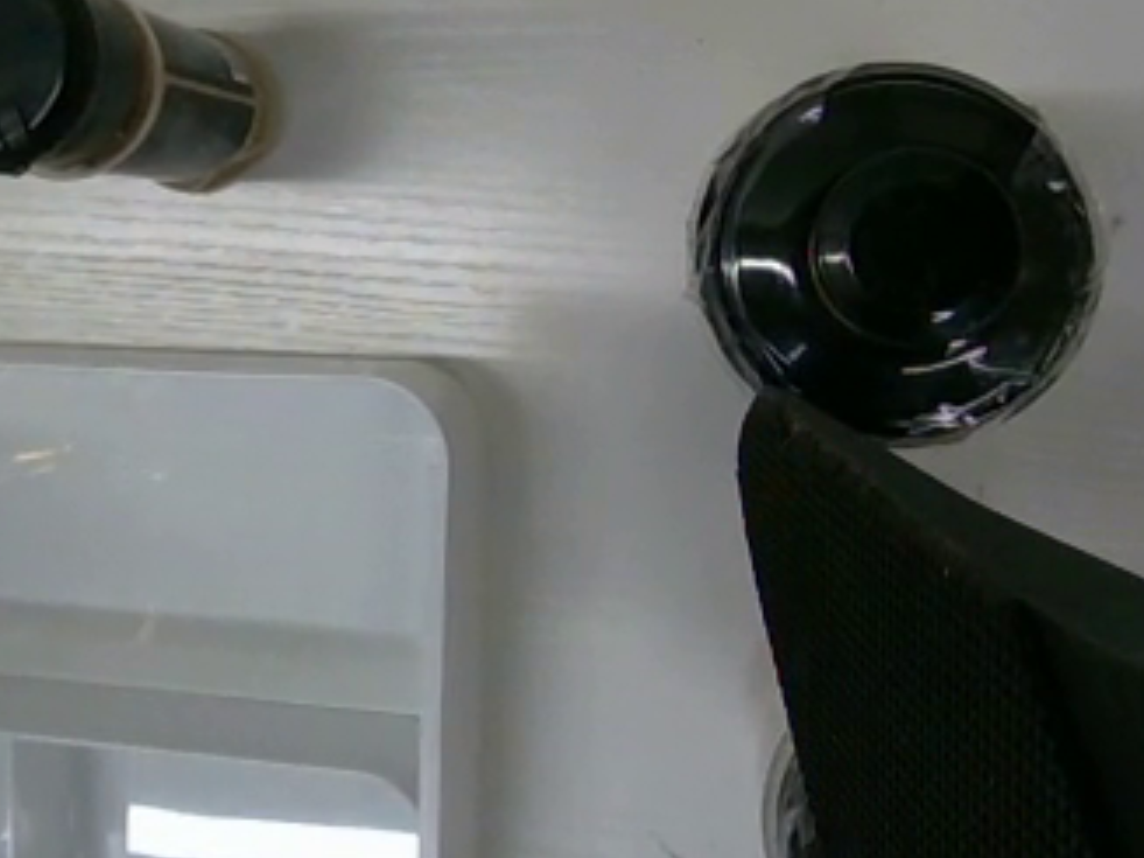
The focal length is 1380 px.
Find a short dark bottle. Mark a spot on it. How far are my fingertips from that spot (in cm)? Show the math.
Where the fingertips would meet: pixel (333, 415), depth ≈ 14.9 cm
Short dark bottle: pixel (897, 250), depth ≈ 16.9 cm
Ahead = object depth − fingertip depth = 16.9 − 14.9 = 2.0 cm
Right of the fingertips ≈ 6.9 cm
Down from the fingertips ≈ -1.8 cm
Total distance = √(ahead² + right² + down²) = √(2.0² + 6.9² + (-1.8)²) = 7.4 cm
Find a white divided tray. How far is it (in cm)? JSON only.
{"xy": [159, 845], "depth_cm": 34.4}
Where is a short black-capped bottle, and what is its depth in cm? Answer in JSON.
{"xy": [26, 71], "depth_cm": 24.4}
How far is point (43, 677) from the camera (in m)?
0.355
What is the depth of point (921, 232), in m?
0.169
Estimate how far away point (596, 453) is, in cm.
32.0
